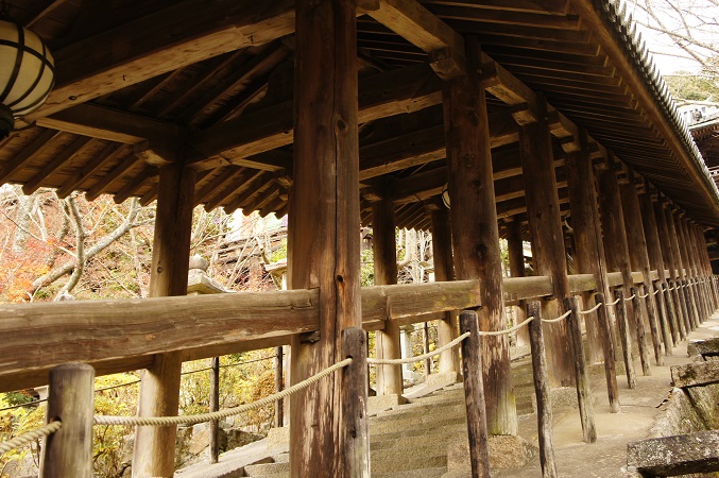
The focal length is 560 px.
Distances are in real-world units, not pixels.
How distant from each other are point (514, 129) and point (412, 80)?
172 centimetres

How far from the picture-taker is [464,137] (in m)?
4.43

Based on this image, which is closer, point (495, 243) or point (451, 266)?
point (495, 243)

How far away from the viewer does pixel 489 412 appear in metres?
4.33

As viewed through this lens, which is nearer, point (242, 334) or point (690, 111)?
point (242, 334)

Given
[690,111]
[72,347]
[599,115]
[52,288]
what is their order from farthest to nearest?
[690,111], [52,288], [599,115], [72,347]

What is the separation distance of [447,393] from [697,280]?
11.4 metres

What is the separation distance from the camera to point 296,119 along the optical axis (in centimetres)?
304

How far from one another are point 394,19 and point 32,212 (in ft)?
32.5

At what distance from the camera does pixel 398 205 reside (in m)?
8.97

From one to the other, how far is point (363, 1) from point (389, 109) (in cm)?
165

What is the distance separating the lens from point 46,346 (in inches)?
58.6

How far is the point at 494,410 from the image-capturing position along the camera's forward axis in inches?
169

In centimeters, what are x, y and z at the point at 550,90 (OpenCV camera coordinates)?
(195, -152, 569)

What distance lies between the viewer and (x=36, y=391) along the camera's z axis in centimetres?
919

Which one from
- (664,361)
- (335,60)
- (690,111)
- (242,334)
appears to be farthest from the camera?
(690,111)

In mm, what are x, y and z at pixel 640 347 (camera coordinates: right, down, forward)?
(3728, 1438, 7498)

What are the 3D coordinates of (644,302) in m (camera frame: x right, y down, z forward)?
(4.86, 1.07, 9.64)

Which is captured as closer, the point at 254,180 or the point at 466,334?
the point at 466,334

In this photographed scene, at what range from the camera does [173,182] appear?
216 inches

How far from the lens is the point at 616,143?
7782 mm

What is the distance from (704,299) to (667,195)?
6253 millimetres

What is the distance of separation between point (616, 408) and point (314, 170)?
428 centimetres
